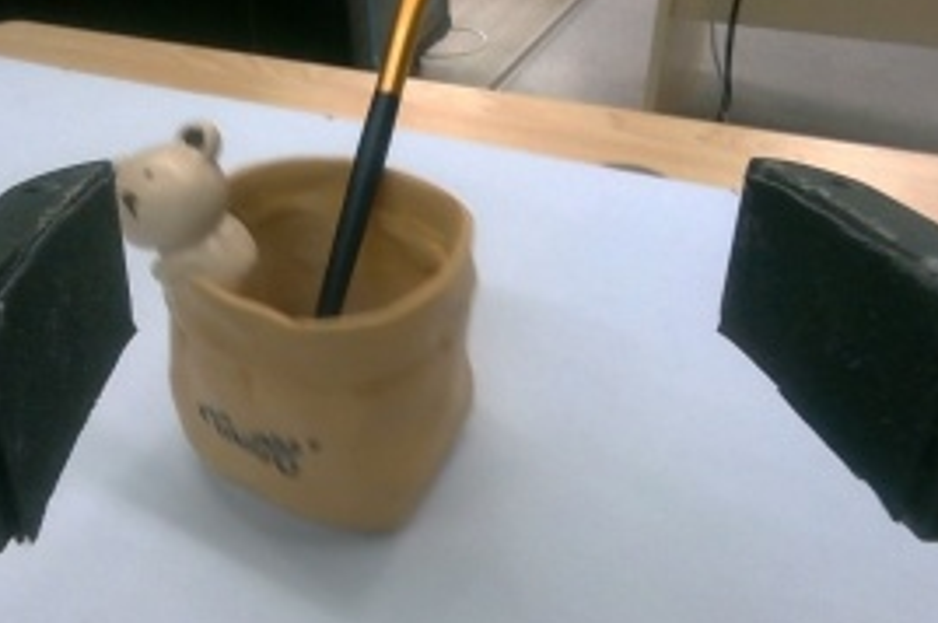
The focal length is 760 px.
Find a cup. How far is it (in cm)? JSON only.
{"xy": [323, 330], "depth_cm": 16.0}
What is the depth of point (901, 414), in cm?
7.6
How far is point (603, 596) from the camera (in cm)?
18.4
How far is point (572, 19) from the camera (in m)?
2.374
